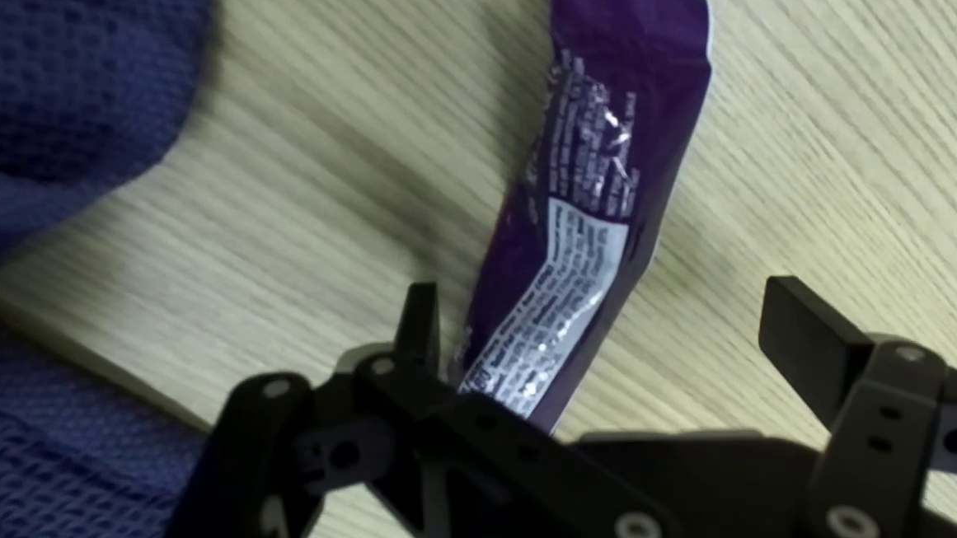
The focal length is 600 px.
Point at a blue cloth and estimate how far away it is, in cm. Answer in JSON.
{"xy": [70, 60], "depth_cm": 12.4}
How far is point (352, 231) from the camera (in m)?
0.158
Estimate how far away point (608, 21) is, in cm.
12.6
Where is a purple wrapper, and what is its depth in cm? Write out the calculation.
Pixel: (589, 184)
Opposite edges: (522, 173), (666, 206)
Size in the image = √((666 - 522)² + (206 - 173)²) = 148 px
True size ≈ 3.5 cm
Depth = focal length · true size / size in the image = 600 · 3.5 / 148 = 14.2 cm
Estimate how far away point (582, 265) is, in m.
0.142
